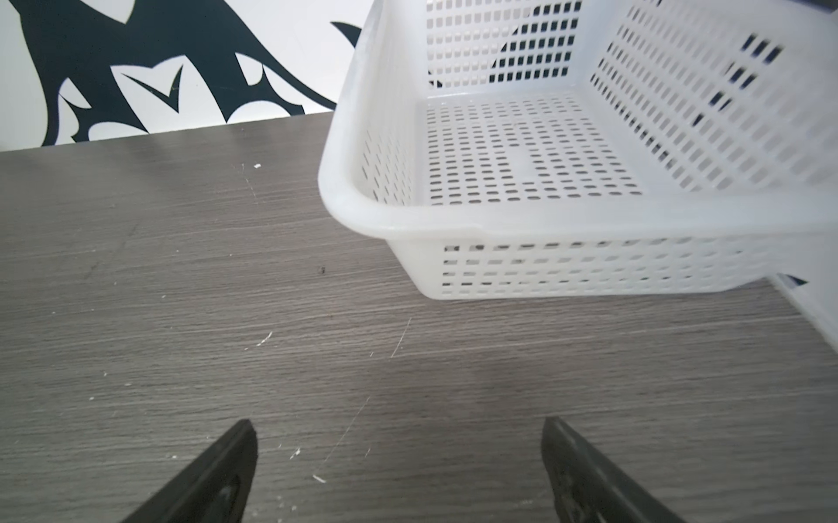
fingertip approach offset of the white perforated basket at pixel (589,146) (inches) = 9
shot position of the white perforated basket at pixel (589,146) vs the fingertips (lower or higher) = higher
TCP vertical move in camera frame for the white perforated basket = up
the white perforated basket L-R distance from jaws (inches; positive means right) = 7
